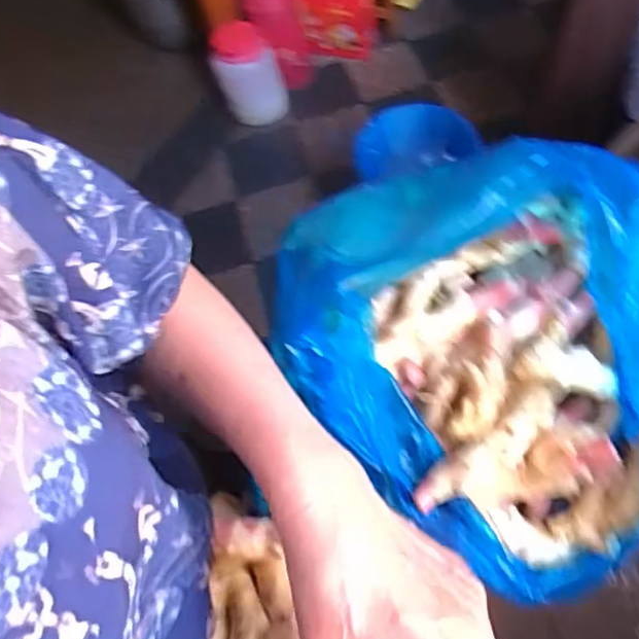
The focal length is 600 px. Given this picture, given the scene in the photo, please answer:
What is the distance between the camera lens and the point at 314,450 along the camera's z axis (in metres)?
0.304

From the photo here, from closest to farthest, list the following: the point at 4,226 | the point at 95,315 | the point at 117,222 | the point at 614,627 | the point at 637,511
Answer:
1. the point at 4,226
2. the point at 95,315
3. the point at 117,222
4. the point at 637,511
5. the point at 614,627

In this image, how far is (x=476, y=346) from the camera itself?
447 mm

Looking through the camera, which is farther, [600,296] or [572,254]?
[572,254]

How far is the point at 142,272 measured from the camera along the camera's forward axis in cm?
36.5

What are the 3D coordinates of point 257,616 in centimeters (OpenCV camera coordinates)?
(-3.7, 20.1, 45.9)

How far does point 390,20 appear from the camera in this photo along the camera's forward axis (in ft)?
6.584

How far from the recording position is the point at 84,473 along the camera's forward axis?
0.258 meters

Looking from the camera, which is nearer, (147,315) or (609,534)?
(147,315)

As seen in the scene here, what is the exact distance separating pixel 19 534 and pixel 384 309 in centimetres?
27.5

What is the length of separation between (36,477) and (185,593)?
122 millimetres

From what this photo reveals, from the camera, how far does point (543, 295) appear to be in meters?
0.449

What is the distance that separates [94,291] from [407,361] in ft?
0.752

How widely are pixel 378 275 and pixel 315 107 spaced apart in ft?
5.593

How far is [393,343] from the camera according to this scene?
1.475 ft

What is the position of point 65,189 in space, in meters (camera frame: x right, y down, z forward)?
(-0.137, -0.075, 0.348)

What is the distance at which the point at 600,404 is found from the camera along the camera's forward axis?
1.449ft

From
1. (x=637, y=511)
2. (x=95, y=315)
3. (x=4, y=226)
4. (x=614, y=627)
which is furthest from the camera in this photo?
(x=614, y=627)

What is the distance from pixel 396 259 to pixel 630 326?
0.466 ft

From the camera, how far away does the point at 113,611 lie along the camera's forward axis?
266 millimetres

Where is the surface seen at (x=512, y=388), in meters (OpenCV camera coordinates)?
(0.143, 0.047, 0.430)

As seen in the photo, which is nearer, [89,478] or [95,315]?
[89,478]

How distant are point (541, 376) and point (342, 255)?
0.562ft
